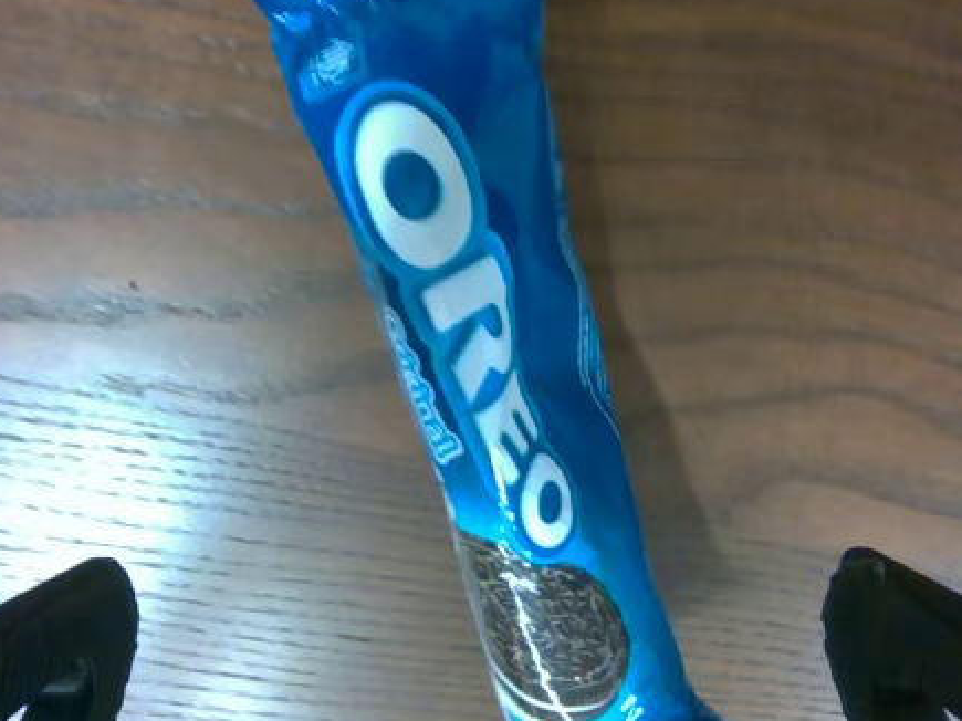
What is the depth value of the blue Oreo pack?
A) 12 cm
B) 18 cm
A)

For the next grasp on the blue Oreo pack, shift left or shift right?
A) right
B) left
B)

